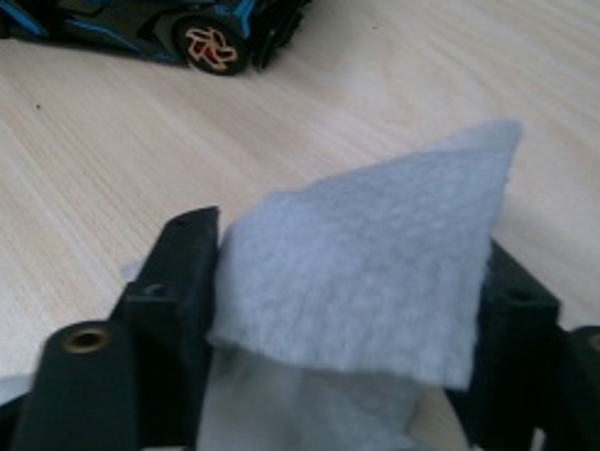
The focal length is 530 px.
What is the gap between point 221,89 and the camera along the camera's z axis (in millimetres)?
163

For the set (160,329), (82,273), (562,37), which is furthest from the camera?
(562,37)

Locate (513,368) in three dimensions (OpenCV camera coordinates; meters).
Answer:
(0.028, 0.019, 0.074)

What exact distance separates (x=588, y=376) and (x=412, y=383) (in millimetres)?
36

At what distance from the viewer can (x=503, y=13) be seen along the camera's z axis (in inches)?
6.67

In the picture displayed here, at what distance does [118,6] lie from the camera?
15.4 centimetres

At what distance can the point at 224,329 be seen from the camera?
84mm

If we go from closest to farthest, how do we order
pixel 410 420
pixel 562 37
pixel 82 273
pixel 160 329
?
pixel 160 329
pixel 410 420
pixel 82 273
pixel 562 37

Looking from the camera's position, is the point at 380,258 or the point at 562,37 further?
the point at 562,37

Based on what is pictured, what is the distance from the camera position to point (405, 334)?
7.7 centimetres

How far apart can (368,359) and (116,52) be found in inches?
5.67

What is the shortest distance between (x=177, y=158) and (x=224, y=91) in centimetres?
2.7

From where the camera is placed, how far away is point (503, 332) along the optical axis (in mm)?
72

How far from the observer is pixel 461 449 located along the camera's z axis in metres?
0.10

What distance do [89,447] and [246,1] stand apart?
12.4 cm

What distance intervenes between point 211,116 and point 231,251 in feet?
0.25

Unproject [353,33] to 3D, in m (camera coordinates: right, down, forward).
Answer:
(0.017, -0.062, 0.170)

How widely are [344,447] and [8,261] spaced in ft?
0.34

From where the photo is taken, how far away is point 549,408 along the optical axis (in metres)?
0.07

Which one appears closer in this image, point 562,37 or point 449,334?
point 449,334

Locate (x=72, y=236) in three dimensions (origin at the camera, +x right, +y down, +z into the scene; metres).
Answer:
(-0.063, 0.003, 0.142)

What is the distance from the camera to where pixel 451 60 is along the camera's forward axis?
0.16 metres

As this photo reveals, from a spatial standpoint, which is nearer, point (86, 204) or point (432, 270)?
point (432, 270)
